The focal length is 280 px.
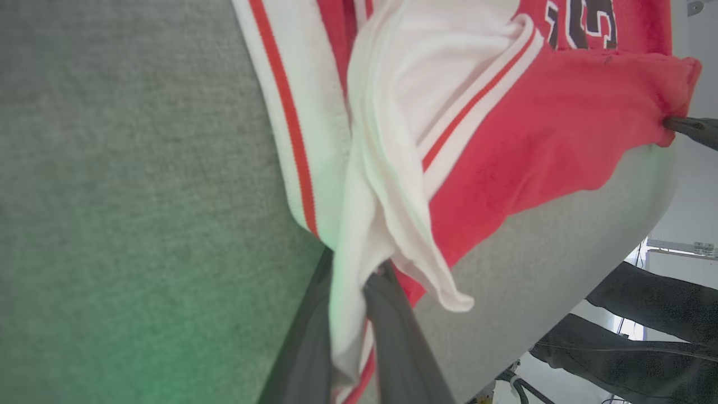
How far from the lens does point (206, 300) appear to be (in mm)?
87

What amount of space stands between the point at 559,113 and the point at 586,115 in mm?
35

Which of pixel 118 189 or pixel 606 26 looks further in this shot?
pixel 606 26

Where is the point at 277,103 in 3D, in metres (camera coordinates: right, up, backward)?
(-0.026, 0.028, -0.086)

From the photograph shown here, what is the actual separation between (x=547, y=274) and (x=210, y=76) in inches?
9.34

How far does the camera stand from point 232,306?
3.58 inches

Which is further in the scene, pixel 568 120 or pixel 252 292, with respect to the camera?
pixel 568 120

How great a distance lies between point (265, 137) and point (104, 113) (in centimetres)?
4.2

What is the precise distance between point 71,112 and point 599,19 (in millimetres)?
279

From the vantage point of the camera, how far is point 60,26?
0.07 meters

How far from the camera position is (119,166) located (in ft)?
0.24

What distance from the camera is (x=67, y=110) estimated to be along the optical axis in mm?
67

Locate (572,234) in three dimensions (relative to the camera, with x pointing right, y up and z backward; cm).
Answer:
(16.9, -3.4, -21.3)

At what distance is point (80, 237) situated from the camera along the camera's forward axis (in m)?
0.07

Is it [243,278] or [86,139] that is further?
[243,278]

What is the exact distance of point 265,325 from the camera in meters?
0.10

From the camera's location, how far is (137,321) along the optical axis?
80mm

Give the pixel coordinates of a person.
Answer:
(658, 301)
